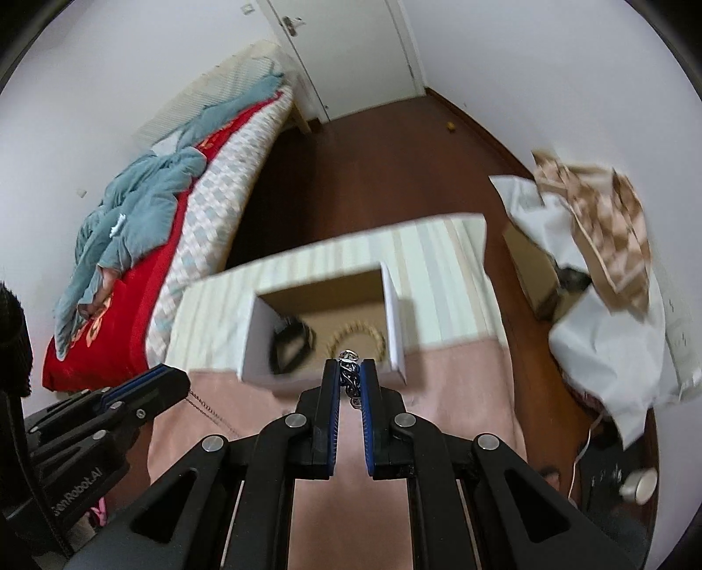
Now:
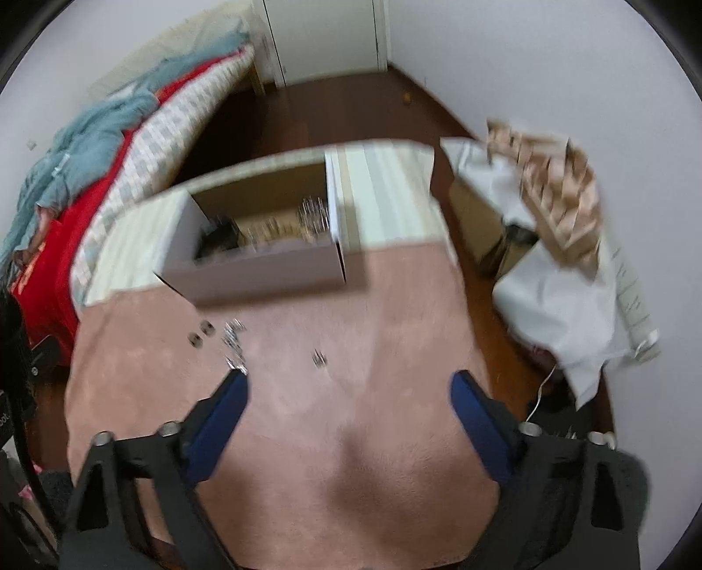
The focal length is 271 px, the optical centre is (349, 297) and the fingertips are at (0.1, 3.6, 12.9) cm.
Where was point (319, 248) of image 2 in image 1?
[382, 373]
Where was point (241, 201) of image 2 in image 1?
[306, 299]
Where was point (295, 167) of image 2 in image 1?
[352, 274]
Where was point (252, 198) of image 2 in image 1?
[316, 297]
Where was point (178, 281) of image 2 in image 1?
[257, 382]
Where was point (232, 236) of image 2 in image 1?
[302, 333]
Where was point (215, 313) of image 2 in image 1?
[293, 403]
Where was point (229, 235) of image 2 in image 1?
[299, 332]
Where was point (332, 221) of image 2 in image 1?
[391, 346]
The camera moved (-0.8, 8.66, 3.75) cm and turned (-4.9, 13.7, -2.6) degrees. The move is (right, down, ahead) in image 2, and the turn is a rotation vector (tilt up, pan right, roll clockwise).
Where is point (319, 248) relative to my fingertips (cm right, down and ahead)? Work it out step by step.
Same point in image 1: (382, 373)
Lens distortion: small
With the camera's turn undone = (382, 373) rotated by (4.9, -13.7, 2.6) degrees = (314, 348)
Parallax in y = 348 - 248 = 100 px
Pixels from centre = 348 - 297 = 51 px
Depth = (focal length * move down - pixels from centre * move ahead) / parallax = (271 * 8.66 - 51 * 3.75) / 100 = (2346.86 - 191.25) / 100 = 2155.61 / 100 = 21.6 cm
Right of the camera = (x - centre x) * depth / focal length = (319 - 349) * 21.6 / 271 = -2.4 cm
Down from the camera = (y - centre y) * depth / focal length = (248 - 297) * 21.6 / 271 = -3.9 cm
Offset = (right, down, depth) - fingertips = (-2.4, -3.9, 21.6) - (0.1, 3.6, 12.9) = (-2.5, -7.5, 8.7) cm
Would the fingertips close on that exact spot? no
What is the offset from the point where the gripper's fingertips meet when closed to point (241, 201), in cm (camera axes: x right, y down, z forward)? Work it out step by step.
Same point in image 1: (306, 299)
Lens distortion: too large to triangulate
Depth by eye ≈ 29.6 cm
Right of the camera ≈ -13.0 cm
Down from the camera ≈ -11.7 cm
Offset = (right, down, depth) - fingertips = (-13.0, -11.7, 29.6) - (0.1, 3.6, 12.9) = (-13.1, -15.3, 16.7) cm
Would the fingertips close on that exact spot? no
